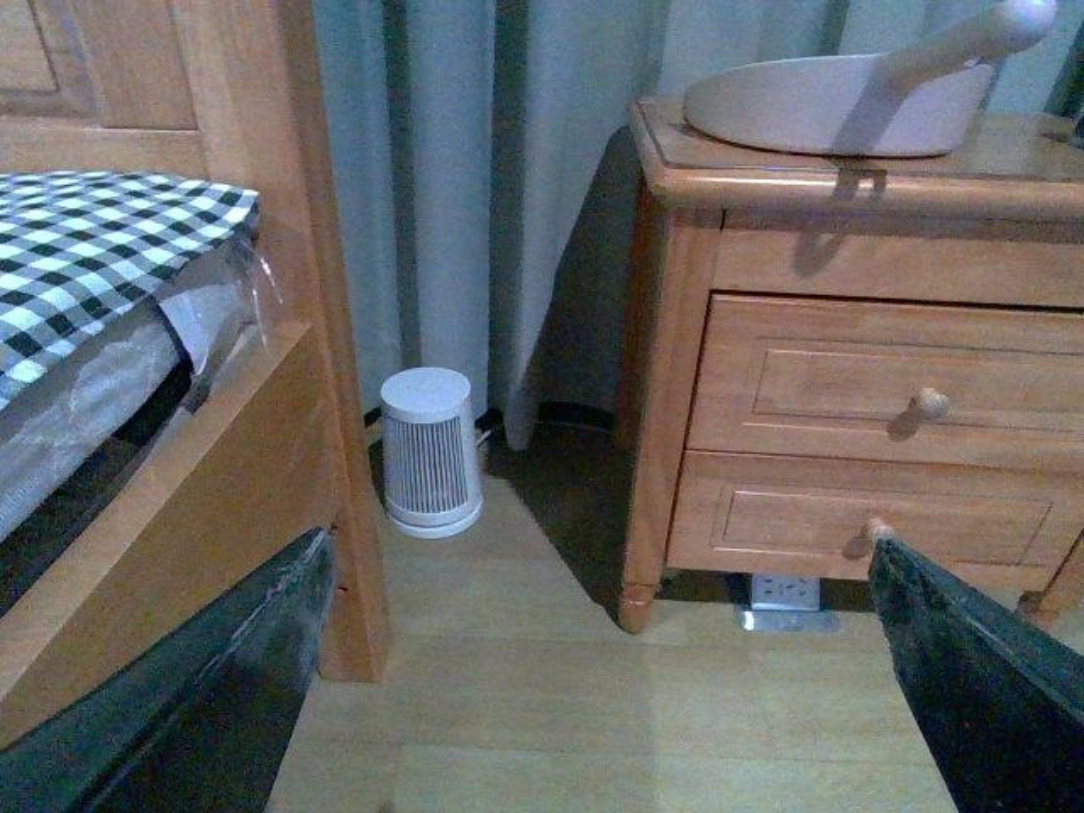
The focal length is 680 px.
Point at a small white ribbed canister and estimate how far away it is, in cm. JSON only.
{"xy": [427, 451], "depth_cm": 84.2}
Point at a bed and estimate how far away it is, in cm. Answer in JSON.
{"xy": [102, 254], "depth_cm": 31.3}
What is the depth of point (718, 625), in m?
0.774
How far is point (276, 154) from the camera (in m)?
0.410
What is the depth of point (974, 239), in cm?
48.3
